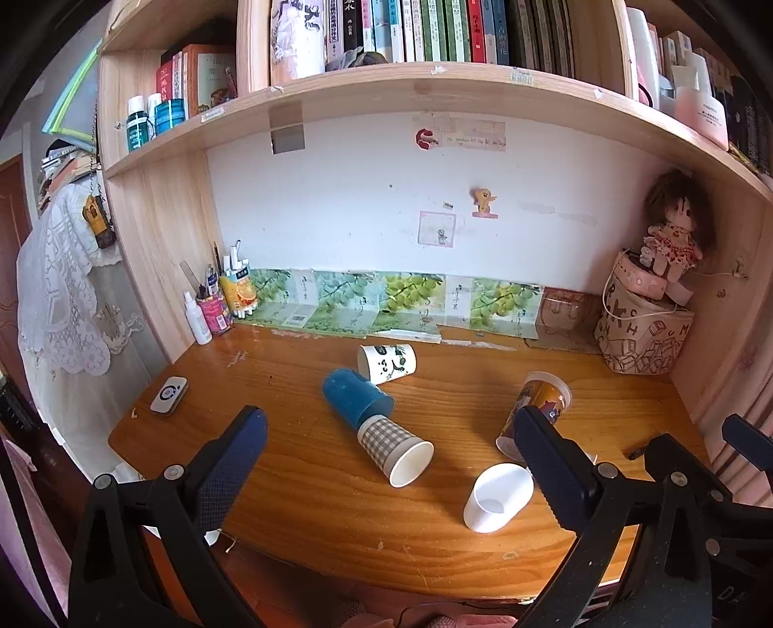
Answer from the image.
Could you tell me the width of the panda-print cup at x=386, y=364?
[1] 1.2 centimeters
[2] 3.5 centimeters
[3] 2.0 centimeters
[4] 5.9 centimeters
4
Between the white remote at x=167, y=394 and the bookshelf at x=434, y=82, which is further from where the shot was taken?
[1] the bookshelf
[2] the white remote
2
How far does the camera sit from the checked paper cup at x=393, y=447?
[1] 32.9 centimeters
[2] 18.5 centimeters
1
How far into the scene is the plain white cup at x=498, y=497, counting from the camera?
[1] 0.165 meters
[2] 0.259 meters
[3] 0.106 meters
2
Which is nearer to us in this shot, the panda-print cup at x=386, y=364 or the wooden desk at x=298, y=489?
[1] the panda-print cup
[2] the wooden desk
2
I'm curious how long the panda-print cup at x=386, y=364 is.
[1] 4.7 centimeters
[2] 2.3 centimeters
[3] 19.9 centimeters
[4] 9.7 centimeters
4
